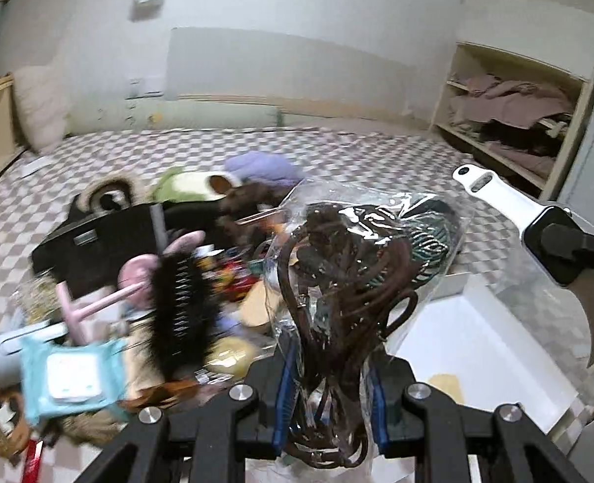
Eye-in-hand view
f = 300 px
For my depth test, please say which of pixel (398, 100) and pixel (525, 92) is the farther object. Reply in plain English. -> Farther: pixel (398, 100)
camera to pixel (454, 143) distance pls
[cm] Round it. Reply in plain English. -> About 142 centimeters.
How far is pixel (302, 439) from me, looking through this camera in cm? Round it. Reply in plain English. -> Close to 9 centimeters.
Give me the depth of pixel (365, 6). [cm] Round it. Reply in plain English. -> Somewhere near 103 centimeters.
